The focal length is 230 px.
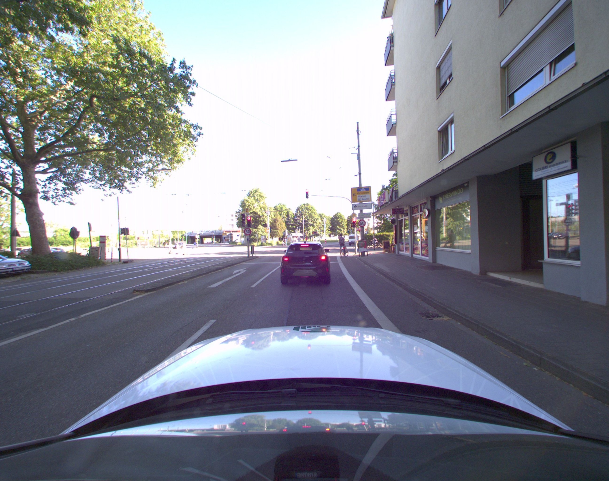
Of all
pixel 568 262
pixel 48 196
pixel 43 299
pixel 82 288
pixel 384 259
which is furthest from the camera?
pixel 48 196

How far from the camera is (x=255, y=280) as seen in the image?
8.57m

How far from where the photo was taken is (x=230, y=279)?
347 inches

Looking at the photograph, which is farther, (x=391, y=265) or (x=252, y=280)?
(x=391, y=265)

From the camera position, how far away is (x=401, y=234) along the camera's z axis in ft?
55.4

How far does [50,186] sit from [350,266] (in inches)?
918

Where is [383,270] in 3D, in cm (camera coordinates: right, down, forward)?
(309, 129, 942)

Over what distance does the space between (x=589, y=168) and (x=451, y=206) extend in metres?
6.46

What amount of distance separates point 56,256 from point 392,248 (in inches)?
933

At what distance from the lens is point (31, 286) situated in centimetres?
868

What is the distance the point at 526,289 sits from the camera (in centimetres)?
524

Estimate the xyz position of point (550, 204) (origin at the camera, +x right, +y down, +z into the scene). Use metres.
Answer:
(5.40, -0.76, 5.08)

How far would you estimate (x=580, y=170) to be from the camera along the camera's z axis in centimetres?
430

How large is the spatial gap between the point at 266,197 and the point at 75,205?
143 ft

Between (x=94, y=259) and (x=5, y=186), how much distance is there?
614cm

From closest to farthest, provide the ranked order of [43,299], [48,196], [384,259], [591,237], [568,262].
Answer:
[591,237], [568,262], [43,299], [384,259], [48,196]

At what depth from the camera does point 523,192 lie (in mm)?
7406

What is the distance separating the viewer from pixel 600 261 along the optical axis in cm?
402

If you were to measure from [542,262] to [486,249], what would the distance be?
2113mm

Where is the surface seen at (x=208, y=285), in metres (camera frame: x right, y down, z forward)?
(-3.40, 1.56, 7.76)

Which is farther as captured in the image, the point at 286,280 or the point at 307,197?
the point at 307,197

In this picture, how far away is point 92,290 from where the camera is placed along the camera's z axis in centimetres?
734

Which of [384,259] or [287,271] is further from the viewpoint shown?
[384,259]
